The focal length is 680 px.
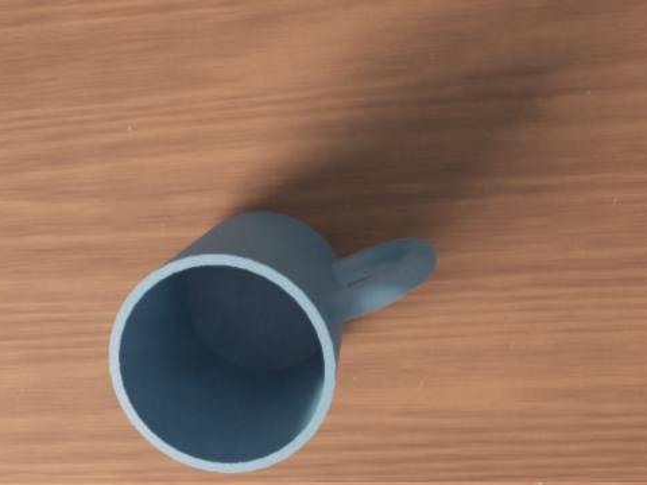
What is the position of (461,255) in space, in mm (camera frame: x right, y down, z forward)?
(54, 5, 269)

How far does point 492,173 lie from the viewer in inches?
10.31

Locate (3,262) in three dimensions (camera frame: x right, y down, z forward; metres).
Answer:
(-0.137, 0.008, 0.285)

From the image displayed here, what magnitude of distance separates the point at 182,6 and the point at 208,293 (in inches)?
4.43

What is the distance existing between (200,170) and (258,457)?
117mm

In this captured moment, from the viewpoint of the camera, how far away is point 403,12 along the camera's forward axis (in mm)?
253

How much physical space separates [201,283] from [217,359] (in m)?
0.032

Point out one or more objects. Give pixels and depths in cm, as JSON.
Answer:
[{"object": "mug", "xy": [247, 338], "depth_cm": 27.9}]

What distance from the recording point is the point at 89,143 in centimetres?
27.2

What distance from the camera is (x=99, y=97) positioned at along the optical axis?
0.268 metres

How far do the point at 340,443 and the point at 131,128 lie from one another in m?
0.156

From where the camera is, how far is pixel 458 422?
11.14 inches

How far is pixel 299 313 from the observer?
10.82 inches

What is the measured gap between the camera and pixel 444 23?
25.3cm

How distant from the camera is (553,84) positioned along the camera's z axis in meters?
0.254
